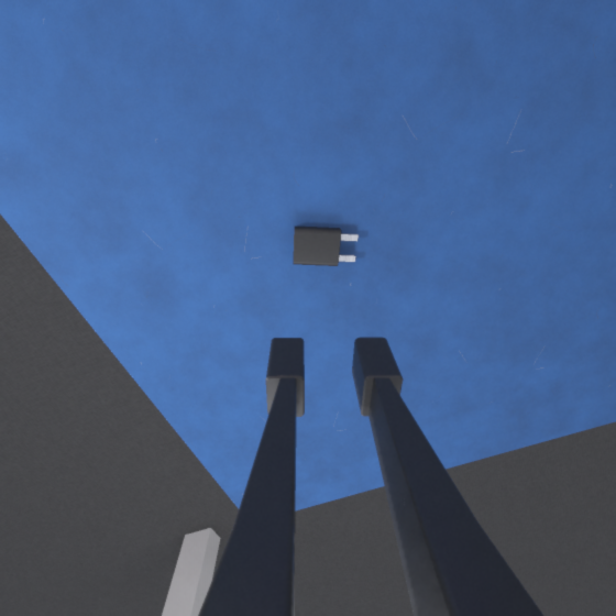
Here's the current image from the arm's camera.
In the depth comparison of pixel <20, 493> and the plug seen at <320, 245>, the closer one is the plug seen at <320, 245>.
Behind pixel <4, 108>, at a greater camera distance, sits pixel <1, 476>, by 118.0 centimeters.
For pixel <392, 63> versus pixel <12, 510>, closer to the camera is pixel <392, 63>.
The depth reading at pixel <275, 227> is 33.9 centimeters.
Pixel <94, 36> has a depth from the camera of 26.8 centimeters.
